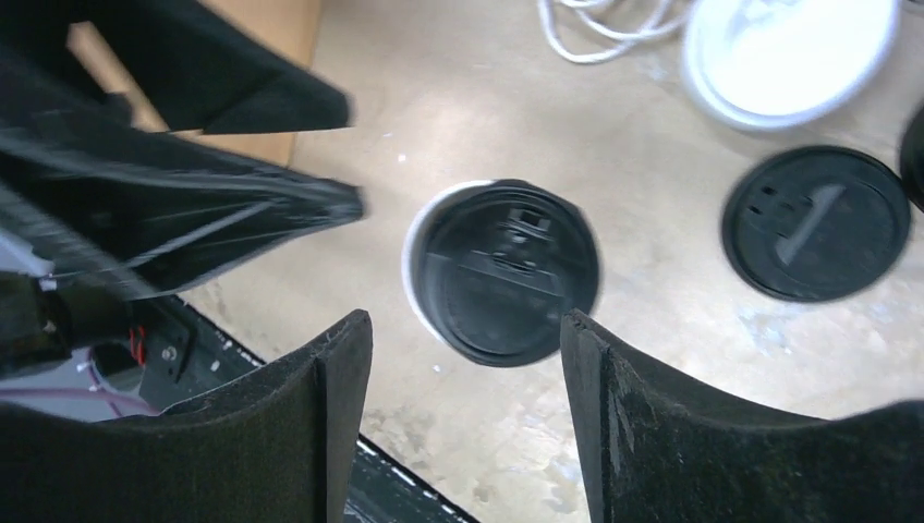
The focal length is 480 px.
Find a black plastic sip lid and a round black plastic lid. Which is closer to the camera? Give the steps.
Black plastic sip lid: pixel (508, 264), depth ≈ 21.6 cm
Round black plastic lid: pixel (816, 220), depth ≈ 25.7 cm
Comparison: 21.6 < 25.7
Answer: black plastic sip lid
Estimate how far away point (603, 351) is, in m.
0.104
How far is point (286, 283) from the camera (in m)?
0.420
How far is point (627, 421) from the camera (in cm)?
8.6
